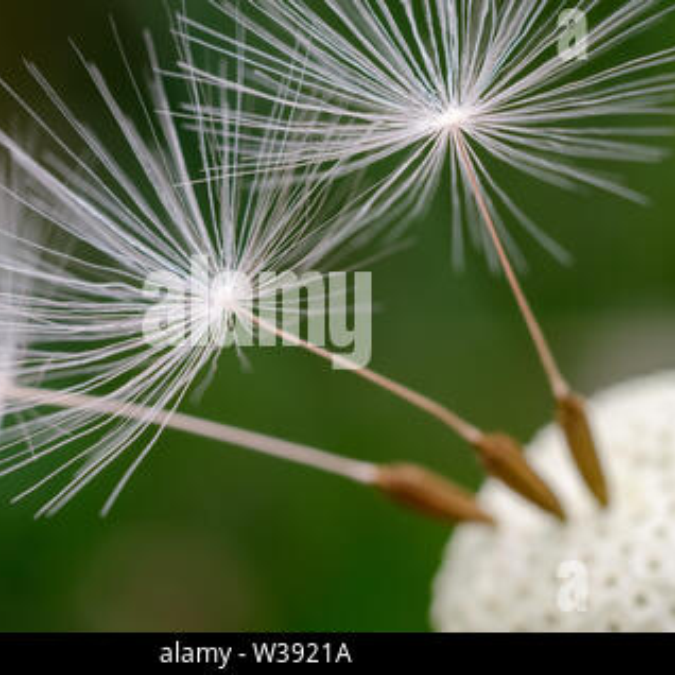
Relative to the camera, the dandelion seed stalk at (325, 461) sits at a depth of 4.9 cm.
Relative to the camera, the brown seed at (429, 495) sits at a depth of 5.1 cm.
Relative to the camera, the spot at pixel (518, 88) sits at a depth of 4.9 cm.
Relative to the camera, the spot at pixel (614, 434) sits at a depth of 5.8 cm.
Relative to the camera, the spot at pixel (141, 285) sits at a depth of 5.0 cm.
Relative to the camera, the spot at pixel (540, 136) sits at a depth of 5.0 cm.
